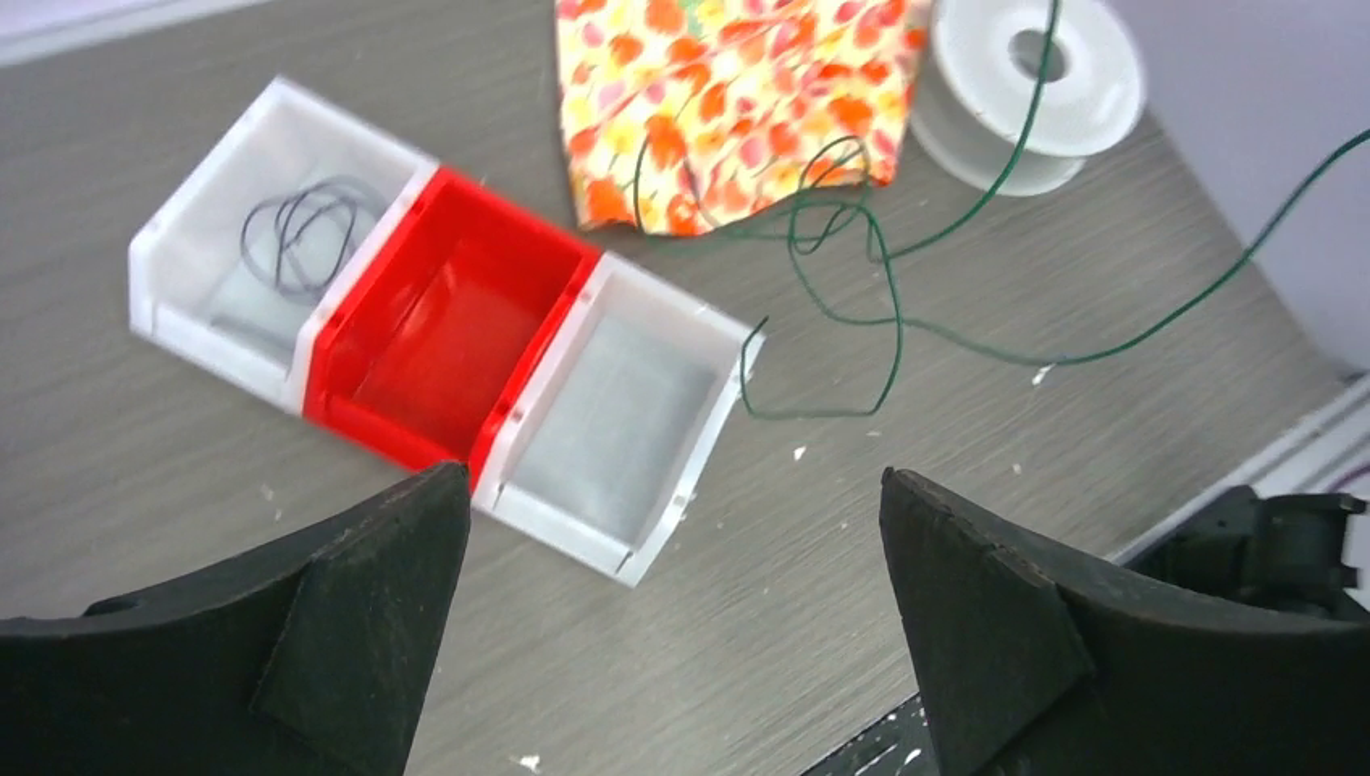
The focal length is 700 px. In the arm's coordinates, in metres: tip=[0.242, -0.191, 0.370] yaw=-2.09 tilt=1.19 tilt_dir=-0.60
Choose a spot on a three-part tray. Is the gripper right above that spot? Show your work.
Three-part tray: pixel (325, 348)
Spot straight below the gripper: (582, 575)
Gap right in the image ~ -0.163 m
Gap up in the image ~ 0.124 m
Image right, in the arm's axes = (cos(yaw), sin(yaw)) = (cos(-2.09), sin(-2.09)) = (-0.496, -0.868)
Image up, in the arm's axes = (-sin(yaw), cos(yaw)) = (0.868, -0.496)
Move = gap right * image right + gap up * image up = -0.163 * (-0.496, -0.868) + 0.124 * (0.868, -0.496) = (0.188, 0.080) m
New position = tip + move = (0.242, -0.191) + (0.188, 0.080) = (0.430, -0.111) m
Length of the move = sqrt(0.188**2 + 0.080**2) = 0.204 m
Lined up (within 0.02 m)? 0.204 >= 0.02, so no
